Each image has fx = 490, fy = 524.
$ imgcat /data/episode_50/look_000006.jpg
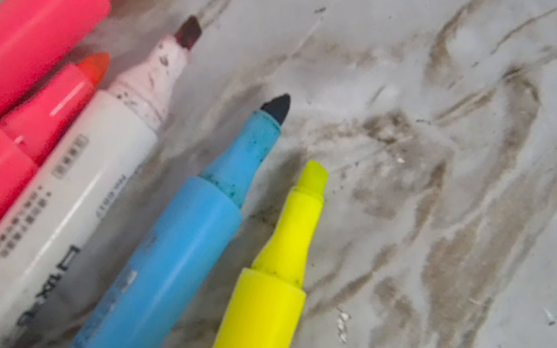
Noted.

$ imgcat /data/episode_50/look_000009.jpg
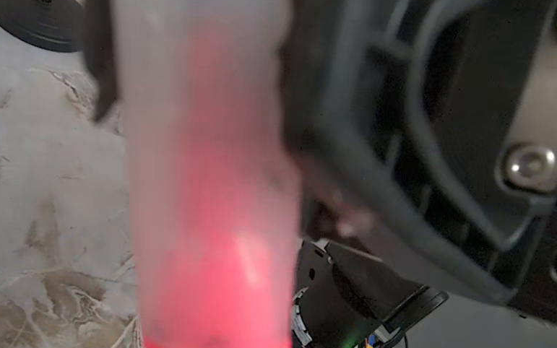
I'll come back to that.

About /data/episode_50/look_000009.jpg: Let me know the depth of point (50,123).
roughly 17.3 inches

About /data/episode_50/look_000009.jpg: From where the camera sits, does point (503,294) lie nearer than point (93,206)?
yes

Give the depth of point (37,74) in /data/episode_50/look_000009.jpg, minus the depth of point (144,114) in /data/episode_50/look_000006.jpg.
14.8 inches

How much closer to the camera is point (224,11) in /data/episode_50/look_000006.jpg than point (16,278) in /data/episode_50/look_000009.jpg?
7.6 inches

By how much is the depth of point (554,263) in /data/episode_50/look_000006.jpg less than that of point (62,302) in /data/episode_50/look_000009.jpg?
7.7 inches

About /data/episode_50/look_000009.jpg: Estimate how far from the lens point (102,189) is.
roughly 16.5 inches

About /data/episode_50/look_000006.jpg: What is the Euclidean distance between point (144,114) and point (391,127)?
roughly 2.3 inches

